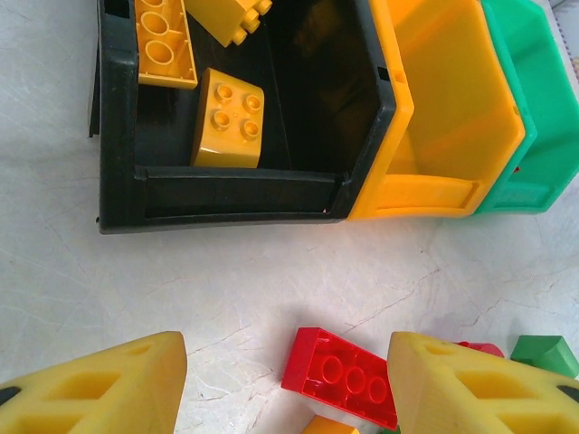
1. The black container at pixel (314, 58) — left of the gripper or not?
no
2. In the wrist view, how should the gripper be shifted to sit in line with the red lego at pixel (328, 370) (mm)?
22 to the right; 73 down
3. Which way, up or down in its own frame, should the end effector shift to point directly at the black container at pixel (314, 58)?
up
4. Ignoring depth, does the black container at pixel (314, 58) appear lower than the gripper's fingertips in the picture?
no
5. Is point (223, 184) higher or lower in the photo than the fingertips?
higher
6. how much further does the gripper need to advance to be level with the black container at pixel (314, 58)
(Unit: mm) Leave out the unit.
149
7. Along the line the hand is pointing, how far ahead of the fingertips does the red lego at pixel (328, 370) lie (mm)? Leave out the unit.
57
